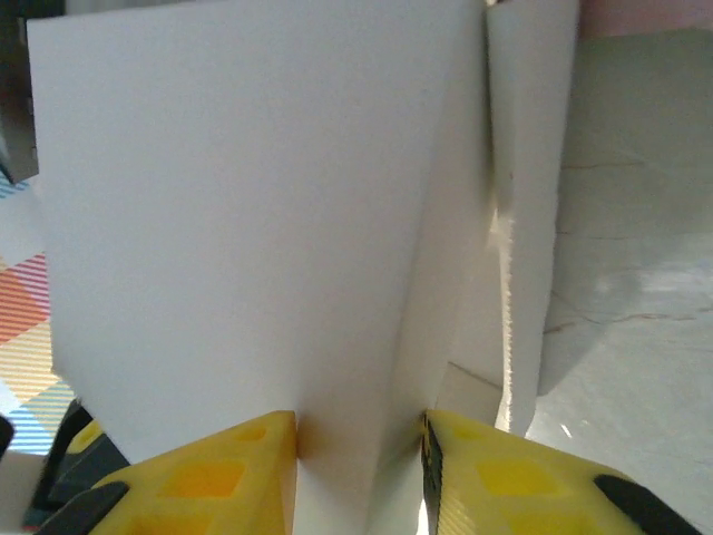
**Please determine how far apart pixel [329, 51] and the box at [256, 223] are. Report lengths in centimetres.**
3.8

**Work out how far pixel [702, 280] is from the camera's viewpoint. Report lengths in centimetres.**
9.3

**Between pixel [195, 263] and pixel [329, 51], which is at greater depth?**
pixel [195, 263]

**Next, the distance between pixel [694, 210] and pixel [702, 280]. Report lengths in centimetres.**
1.7

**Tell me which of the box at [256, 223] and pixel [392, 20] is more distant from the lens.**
box at [256, 223]

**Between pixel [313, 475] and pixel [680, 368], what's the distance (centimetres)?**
9.3

